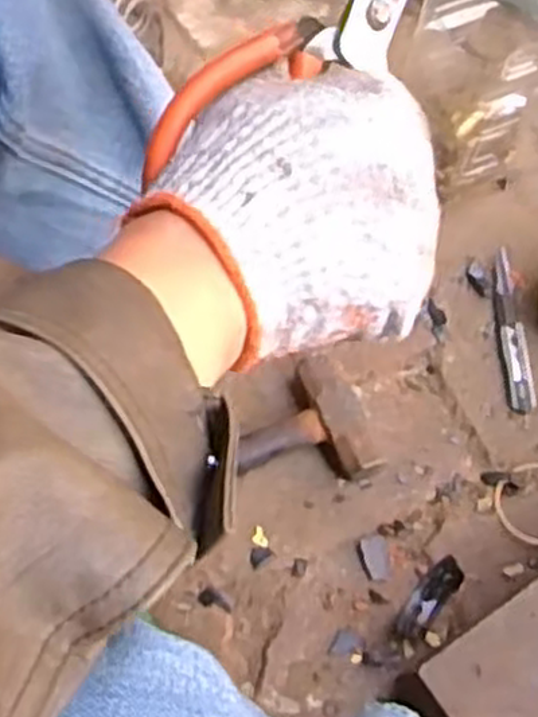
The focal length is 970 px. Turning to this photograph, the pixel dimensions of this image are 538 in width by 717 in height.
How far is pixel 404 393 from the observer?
2.512ft

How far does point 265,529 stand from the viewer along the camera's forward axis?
708 millimetres

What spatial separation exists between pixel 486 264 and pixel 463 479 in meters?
0.190

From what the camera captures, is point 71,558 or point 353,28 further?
point 353,28

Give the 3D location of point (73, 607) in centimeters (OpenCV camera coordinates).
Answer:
(-4.1, 5.3, 20.3)

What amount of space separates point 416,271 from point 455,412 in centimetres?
46.0

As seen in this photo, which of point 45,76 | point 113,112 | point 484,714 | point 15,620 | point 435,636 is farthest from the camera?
point 435,636

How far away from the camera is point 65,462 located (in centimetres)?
20.5

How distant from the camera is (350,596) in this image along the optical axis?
2.257ft

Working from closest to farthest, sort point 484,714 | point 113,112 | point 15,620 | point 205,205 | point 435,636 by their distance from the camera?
point 15,620 < point 205,205 < point 113,112 < point 484,714 < point 435,636

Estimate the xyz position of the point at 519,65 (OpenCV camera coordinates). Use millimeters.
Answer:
(183, -214, 707)

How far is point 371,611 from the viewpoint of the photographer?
68.3 centimetres

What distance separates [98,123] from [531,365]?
42.4 centimetres

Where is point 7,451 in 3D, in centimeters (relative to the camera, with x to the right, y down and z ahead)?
(-5.3, 1.9, 19.8)

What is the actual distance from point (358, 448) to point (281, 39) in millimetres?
402

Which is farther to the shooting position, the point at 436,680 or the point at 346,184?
the point at 436,680

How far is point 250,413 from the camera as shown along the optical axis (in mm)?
764

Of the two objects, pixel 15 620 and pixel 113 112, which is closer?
pixel 15 620

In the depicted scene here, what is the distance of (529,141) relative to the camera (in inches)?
34.25

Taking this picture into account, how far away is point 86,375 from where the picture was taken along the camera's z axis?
235 millimetres

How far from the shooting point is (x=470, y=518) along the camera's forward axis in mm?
720

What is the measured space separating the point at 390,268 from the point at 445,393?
469mm

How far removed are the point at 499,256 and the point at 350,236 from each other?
0.534 m
